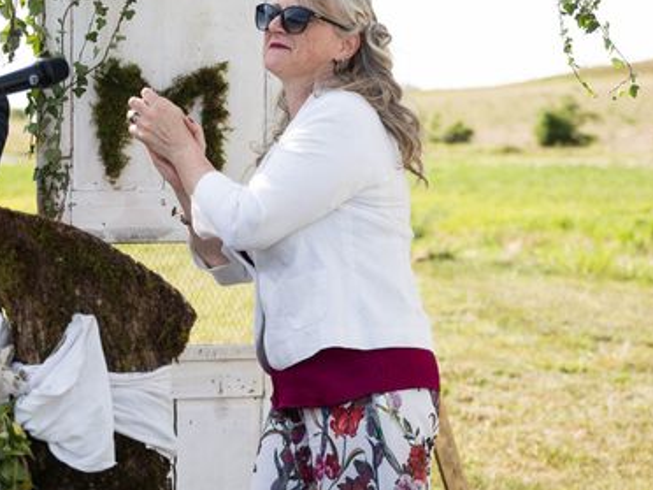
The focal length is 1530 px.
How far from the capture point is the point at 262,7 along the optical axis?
317 cm

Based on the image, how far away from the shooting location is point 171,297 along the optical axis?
3.38 m

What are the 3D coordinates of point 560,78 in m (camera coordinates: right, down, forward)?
(11.16, -7.94, 73.39)

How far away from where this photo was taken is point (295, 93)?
10.5 ft

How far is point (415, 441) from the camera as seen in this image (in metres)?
3.06

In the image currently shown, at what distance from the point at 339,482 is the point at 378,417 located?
0.15 metres

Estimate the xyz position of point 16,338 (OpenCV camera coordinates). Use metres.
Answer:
(-0.69, 0.21, 3.39)

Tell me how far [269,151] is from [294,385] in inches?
19.4

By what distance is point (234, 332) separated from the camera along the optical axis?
4.50m

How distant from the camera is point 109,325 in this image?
3.33 metres

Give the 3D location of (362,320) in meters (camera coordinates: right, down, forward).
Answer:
(0.07, 0.15, 3.02)

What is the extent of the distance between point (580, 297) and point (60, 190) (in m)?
12.1

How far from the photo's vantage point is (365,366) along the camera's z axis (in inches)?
119

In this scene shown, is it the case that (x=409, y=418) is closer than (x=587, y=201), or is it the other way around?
(x=409, y=418)

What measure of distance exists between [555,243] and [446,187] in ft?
50.3

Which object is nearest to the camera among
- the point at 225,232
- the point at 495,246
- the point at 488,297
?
the point at 225,232

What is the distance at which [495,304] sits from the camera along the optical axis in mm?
14846

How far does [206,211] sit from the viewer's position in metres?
3.00

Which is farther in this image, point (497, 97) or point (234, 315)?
point (497, 97)

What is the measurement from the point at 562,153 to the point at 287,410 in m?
53.3

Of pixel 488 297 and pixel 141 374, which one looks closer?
pixel 141 374

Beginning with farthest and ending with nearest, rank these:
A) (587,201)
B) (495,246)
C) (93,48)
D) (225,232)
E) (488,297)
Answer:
1. (587,201)
2. (495,246)
3. (488,297)
4. (93,48)
5. (225,232)

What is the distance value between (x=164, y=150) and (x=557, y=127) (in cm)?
5692
